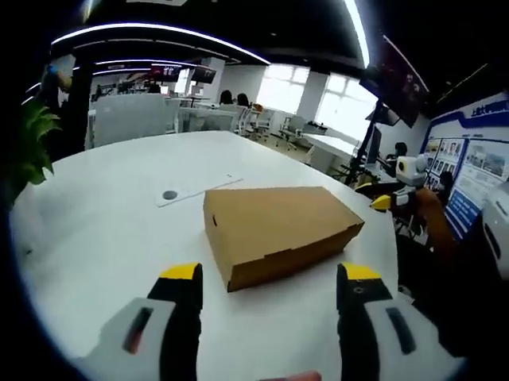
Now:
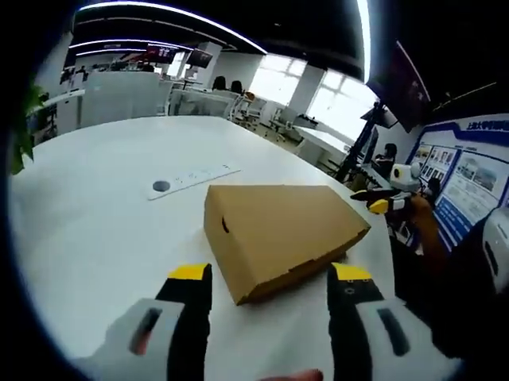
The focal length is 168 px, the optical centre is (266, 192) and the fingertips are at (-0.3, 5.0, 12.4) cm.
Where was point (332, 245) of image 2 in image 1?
[317, 237]
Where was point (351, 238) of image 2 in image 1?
[339, 232]
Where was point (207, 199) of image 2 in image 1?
[205, 203]
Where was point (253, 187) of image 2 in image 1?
[246, 190]
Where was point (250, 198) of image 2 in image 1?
[242, 198]
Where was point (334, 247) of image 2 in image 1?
[319, 239]
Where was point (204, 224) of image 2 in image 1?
[205, 226]
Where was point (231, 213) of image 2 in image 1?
[222, 212]
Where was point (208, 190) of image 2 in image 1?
[205, 194]
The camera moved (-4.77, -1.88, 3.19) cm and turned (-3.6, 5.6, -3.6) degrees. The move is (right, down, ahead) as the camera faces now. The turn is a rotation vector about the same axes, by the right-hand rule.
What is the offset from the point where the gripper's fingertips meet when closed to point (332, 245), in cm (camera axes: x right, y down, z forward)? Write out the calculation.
Same point in image 1: (317, 237)
Lens distortion: too large to triangulate
Depth ~ 22.6 cm
Right of the camera ~ 9.9 cm
Down from the camera ~ 8.0 cm
Offset = (right, down, depth) - fingertips = (9.9, 8.0, 22.6) - (-0.3, 5.0, 12.4) = (10.2, 3.0, 10.2) cm
Between the fingers? no
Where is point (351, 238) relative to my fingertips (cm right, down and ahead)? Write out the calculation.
Same point in image 1: (339, 232)
Lens distortion: too large to triangulate
Depth ~ 25.7 cm
Right of the camera ~ 15.0 cm
Down from the camera ~ 8.1 cm
Offset = (right, down, depth) - fingertips = (15.0, 8.1, 25.7) - (-0.3, 5.0, 12.4) = (15.3, 3.1, 13.3) cm
Between the fingers? no
